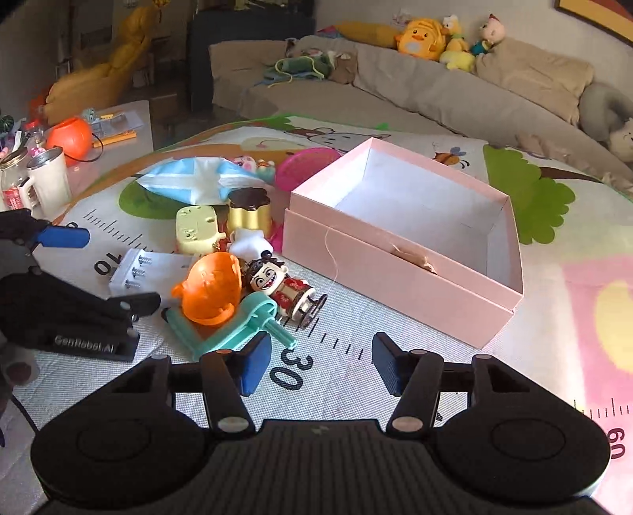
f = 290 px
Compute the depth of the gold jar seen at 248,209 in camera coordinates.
253 mm.
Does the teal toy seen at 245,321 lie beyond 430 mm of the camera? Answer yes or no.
No.
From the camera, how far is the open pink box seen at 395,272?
217 mm.
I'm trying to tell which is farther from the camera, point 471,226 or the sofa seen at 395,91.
The sofa seen at 395,91.
